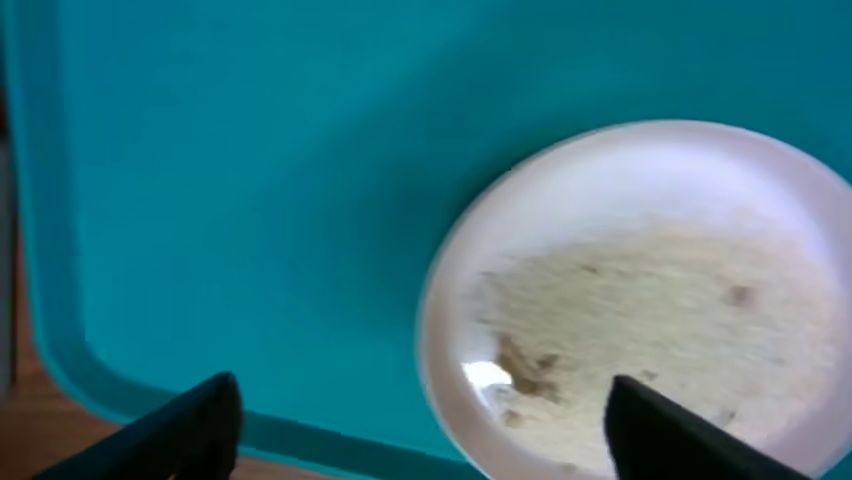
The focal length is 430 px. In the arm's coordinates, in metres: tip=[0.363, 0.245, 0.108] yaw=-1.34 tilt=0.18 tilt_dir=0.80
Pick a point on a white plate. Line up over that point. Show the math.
White plate: pixel (634, 168)
Where the gripper would land: (446, 247)
Error right in the image ≈ 0.080 m
Error up in the image ≈ 0.038 m
Image right, in the arm's axes = (cos(yaw), sin(yaw)) = (cos(-1.34), sin(-1.34)) = (0.229, -0.973)
Image up, in the arm's axes = (-sin(yaw), cos(yaw)) = (0.973, 0.229)
Move = error right × image right + error up × image up = 0.080 × (0.229, -0.973) + 0.038 × (0.973, 0.229) = (0.055, -0.069) m
New position = tip + move = (0.363, 0.245) + (0.055, -0.069) = (0.418, 0.176) m
Length of the move = √(0.055² + (-0.069)²) = 0.088 m
Lined up before the move (within 0.02 m)? 0.088 ≥ 0.02, so no
